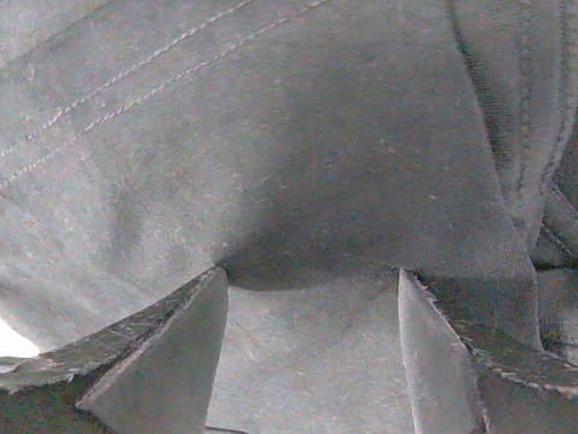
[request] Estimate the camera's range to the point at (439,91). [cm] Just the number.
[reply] 10.5
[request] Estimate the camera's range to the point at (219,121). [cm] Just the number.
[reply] 12.5
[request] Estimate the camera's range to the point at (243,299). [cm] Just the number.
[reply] 15.6
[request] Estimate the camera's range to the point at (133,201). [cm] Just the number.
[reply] 14.7
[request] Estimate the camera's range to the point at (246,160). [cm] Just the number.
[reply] 12.8
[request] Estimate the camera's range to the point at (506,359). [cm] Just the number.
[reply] 7.4
